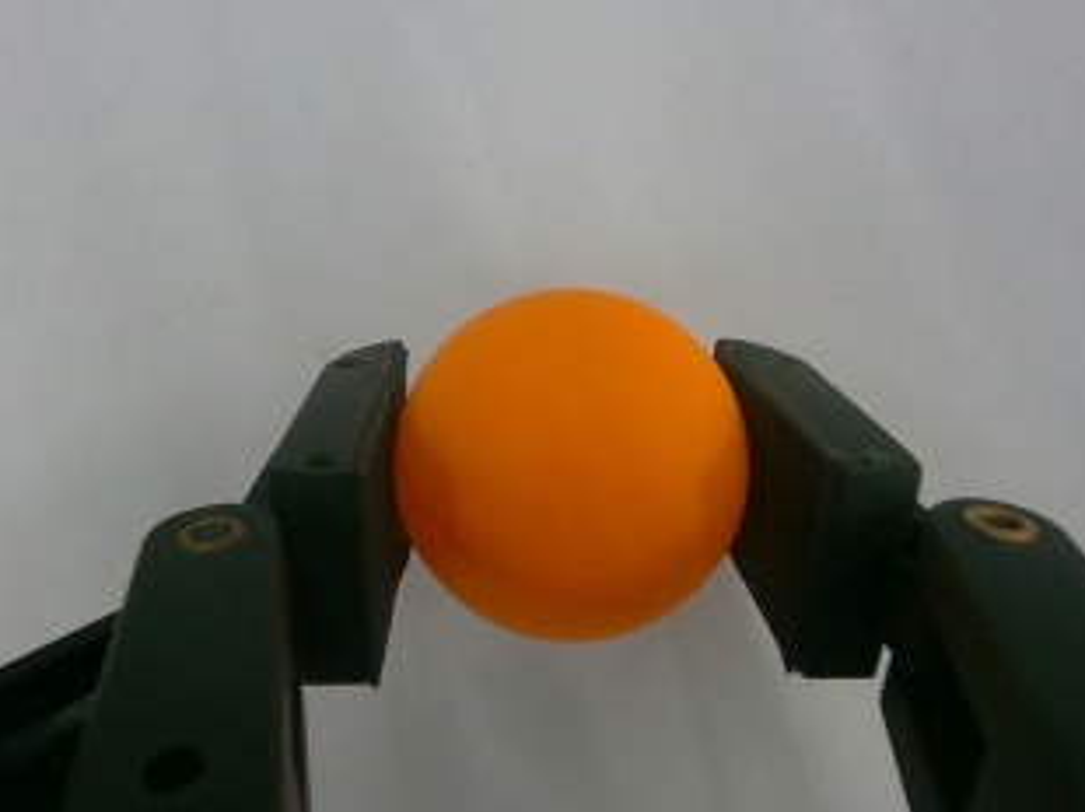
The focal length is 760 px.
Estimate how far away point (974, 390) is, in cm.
12.8
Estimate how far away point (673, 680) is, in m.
0.129
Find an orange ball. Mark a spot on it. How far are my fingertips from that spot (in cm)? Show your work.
Where the fingertips would meet: pixel (566, 464), depth ≈ 11.2 cm
Orange ball: pixel (572, 456), depth ≈ 8.3 cm
Ahead = object depth - fingertip depth = 8.3 - 11.2 = -2.9 cm
Right of the fingertips ≈ -0.2 cm
Down from the fingertips ≈ -0.3 cm
Straight-line distance = √(ahead² + right² + down²) = √((-2.9)² + (-0.2)² + (-0.3)²) = 2.9 cm
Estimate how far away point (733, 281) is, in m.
0.132
